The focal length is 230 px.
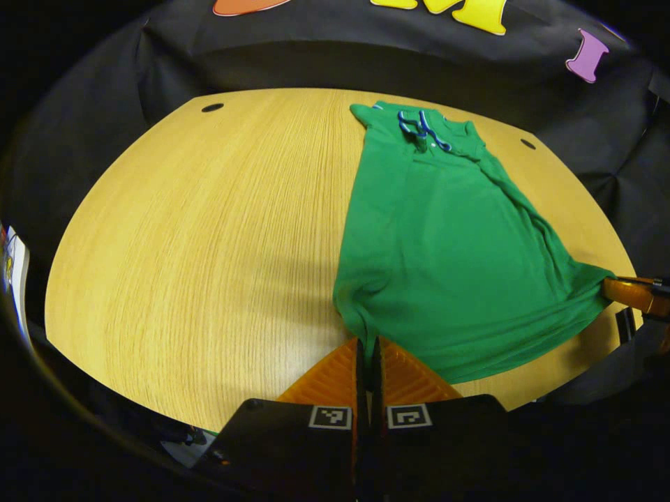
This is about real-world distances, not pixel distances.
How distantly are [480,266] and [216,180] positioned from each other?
0.962 feet

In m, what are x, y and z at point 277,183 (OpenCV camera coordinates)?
(-0.064, -0.082, 0.228)

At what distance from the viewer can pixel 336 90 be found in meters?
0.410

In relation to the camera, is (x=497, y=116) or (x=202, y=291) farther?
(x=497, y=116)

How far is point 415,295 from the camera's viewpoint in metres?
0.144

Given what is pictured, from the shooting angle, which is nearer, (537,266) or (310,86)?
(537,266)

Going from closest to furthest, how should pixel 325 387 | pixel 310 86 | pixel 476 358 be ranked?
pixel 325 387, pixel 476 358, pixel 310 86

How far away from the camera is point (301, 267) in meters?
0.176

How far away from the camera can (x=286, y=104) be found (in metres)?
0.358

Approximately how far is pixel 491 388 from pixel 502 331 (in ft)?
0.173

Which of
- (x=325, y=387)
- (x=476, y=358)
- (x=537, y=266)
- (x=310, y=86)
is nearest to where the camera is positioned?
(x=325, y=387)

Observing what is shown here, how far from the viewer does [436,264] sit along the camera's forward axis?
157 mm

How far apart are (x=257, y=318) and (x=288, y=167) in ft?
0.622

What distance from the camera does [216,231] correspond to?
190 millimetres

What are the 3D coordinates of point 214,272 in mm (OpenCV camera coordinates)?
(-102, 20, 168)

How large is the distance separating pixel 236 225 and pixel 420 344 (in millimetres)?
189

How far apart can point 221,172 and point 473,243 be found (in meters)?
0.292

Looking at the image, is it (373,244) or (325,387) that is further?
(373,244)

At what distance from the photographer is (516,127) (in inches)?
16.44

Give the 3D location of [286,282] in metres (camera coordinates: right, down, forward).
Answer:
(-0.038, 0.027, 0.169)

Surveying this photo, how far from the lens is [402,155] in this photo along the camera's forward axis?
0.749ft

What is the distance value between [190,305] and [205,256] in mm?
50

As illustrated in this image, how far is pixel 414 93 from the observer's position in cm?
41.9
